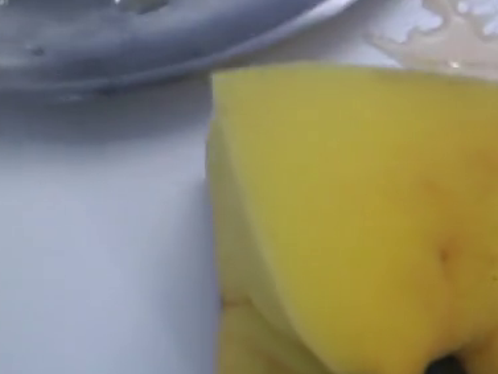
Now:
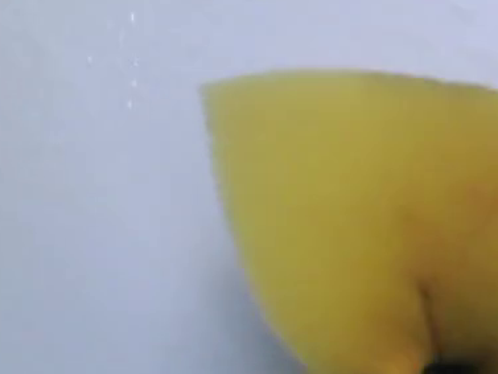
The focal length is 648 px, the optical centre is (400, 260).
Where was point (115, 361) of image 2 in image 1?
out of view
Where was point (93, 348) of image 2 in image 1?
out of view
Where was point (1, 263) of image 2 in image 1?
out of view
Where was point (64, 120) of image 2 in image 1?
out of view
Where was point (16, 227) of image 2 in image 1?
out of view
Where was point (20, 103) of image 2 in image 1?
out of view
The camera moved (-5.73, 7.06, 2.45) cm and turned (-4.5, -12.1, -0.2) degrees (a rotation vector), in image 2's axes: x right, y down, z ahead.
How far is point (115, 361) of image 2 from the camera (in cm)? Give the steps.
In image 1: out of view, so can't triangulate
Depth ≈ 15.7 cm
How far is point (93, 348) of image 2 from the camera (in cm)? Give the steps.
In image 1: out of view, so can't triangulate
Depth ≈ 15.7 cm
